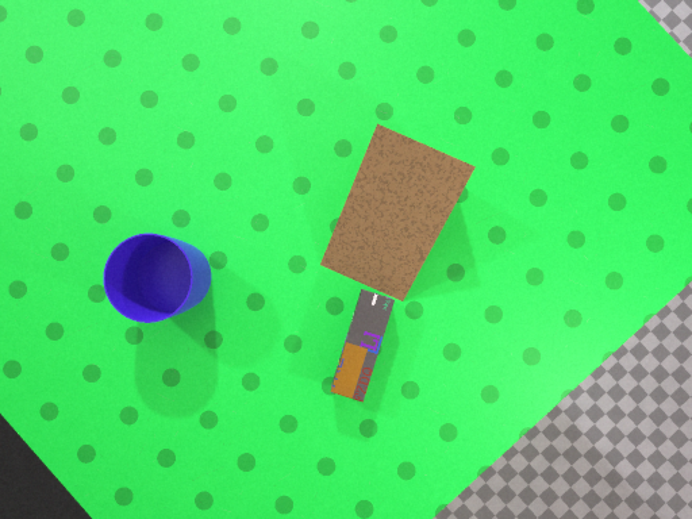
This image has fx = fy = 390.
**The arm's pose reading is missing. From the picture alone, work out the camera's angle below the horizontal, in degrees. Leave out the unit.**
89

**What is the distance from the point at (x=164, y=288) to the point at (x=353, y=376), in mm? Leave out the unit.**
192

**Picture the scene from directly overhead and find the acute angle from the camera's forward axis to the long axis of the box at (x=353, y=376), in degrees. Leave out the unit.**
17

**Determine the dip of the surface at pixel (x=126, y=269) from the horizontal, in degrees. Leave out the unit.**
87

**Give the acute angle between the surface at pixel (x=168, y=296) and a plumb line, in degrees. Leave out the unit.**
90

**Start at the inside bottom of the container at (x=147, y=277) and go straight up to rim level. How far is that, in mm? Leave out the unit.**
46

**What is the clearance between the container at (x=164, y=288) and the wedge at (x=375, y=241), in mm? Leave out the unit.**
103

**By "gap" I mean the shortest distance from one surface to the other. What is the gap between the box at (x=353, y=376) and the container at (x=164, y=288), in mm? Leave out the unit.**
135

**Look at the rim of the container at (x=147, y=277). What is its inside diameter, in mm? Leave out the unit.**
70

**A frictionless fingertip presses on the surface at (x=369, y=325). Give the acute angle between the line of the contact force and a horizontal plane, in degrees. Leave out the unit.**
90

